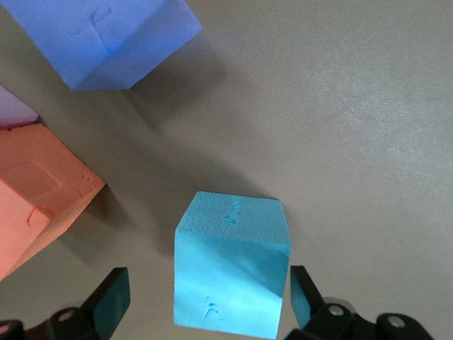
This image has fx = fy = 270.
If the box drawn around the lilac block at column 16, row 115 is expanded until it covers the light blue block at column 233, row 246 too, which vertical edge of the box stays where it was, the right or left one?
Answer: Left
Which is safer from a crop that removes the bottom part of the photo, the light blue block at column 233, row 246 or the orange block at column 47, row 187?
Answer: The orange block
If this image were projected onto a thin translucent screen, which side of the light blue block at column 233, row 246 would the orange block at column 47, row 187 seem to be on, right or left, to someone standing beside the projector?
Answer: Left
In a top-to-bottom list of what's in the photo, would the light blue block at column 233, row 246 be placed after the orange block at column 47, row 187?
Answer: Yes
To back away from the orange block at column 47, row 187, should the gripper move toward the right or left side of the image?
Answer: Right
